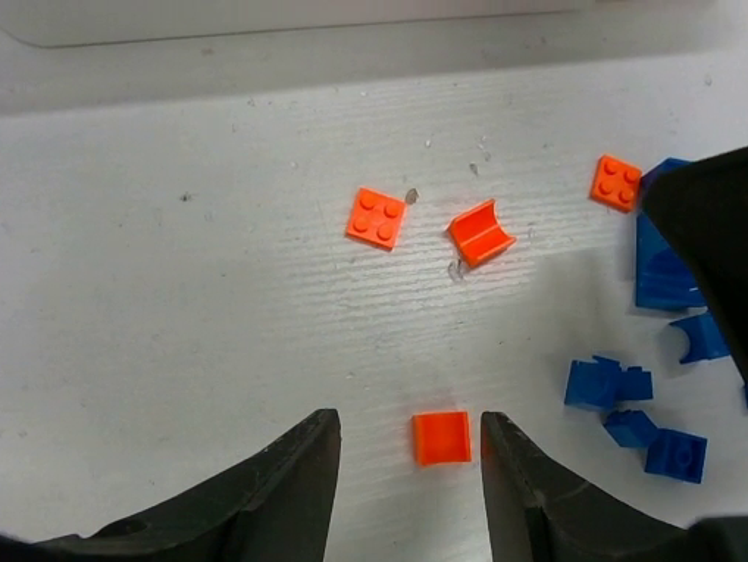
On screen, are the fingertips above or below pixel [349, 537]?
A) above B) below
A) above
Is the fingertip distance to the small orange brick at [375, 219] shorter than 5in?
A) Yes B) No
A) Yes
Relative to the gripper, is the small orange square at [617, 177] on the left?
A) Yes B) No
B) No
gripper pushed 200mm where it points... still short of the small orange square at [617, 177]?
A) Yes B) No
B) No
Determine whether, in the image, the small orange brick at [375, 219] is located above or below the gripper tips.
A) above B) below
A) above
